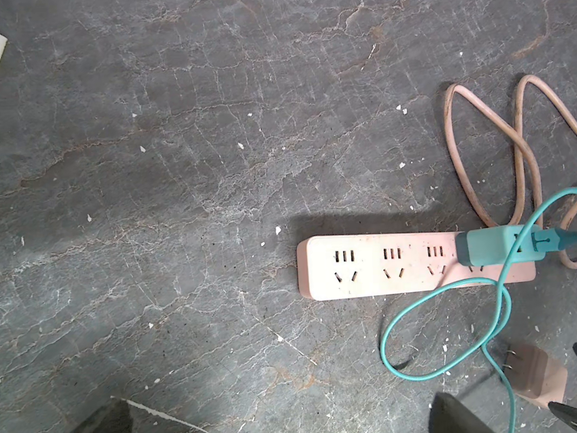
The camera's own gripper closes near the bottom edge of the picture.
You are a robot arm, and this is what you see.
(1) how far to the power strip at pixel 349,265 from the fingertips
Solution: I estimate 15.6 cm.
